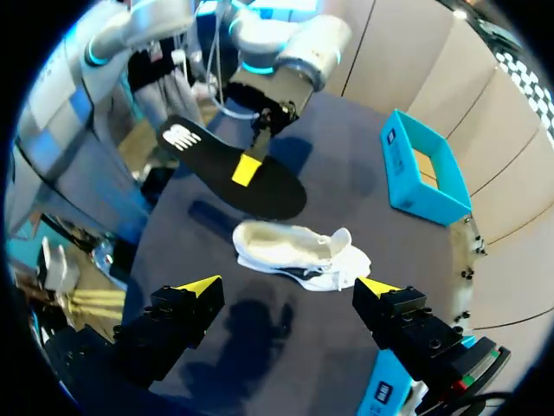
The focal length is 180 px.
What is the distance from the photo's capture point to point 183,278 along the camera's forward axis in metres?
0.335

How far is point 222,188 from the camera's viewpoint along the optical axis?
9.06 inches

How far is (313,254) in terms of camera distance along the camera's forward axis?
36.8 centimetres

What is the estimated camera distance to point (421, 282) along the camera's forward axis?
1.319ft

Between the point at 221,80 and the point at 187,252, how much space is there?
2.102 m

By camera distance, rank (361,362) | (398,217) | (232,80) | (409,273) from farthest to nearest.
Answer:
1. (398,217)
2. (409,273)
3. (361,362)
4. (232,80)

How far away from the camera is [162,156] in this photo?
134.8 centimetres

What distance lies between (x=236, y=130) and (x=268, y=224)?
1.273 feet

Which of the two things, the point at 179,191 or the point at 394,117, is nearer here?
the point at 179,191

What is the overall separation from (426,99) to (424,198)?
61.83 inches

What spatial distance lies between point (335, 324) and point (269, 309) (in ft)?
0.491

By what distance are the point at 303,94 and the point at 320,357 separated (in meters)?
0.490

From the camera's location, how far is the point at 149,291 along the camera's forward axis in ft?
0.993

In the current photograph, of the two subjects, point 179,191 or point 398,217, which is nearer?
point 179,191

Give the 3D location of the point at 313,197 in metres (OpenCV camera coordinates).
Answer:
(0.064, -0.042, 0.467)

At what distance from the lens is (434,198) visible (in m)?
0.392

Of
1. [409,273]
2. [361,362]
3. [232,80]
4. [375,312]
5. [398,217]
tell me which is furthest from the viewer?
[398,217]

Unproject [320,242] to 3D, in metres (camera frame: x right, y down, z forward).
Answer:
(0.055, 0.050, 0.313)

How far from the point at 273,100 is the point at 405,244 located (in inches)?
19.34

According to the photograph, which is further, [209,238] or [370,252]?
[370,252]

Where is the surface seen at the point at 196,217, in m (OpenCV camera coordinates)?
(-0.221, 0.009, 0.399)

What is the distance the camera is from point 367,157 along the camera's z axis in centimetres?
56.6

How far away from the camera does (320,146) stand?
55.5 centimetres
